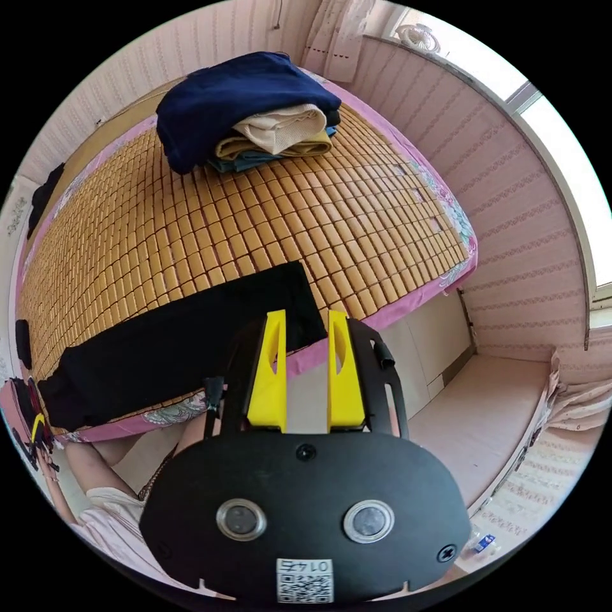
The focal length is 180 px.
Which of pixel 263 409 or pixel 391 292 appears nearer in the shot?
pixel 263 409

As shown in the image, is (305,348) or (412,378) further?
(412,378)

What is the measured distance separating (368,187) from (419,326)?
76.2 centimetres

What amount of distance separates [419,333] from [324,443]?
3.069ft

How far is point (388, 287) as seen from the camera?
9.72 inches

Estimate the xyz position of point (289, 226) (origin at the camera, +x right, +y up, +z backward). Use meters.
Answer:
(-0.027, 0.119, -0.234)

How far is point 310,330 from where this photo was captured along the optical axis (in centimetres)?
22.5

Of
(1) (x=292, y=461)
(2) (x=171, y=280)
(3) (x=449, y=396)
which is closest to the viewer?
(1) (x=292, y=461)

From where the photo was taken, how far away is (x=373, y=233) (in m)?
0.26

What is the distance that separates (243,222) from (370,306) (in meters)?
0.22

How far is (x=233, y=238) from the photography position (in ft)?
0.74

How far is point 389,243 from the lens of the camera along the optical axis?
257 mm

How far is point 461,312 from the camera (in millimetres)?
866

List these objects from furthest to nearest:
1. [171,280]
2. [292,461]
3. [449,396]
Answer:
[449,396], [171,280], [292,461]

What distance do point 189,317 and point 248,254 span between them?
0.12 meters

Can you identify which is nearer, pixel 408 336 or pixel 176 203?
pixel 176 203

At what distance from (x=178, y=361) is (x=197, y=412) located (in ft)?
0.29

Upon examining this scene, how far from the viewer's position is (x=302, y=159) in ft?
0.84

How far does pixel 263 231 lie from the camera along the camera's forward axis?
0.23 m

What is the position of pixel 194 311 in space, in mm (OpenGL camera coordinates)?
(-150, 0, -208)

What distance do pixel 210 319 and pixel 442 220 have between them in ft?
1.53

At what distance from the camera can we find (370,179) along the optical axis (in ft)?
0.89

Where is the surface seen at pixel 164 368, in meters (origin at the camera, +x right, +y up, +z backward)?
(-0.199, -0.078, -0.194)
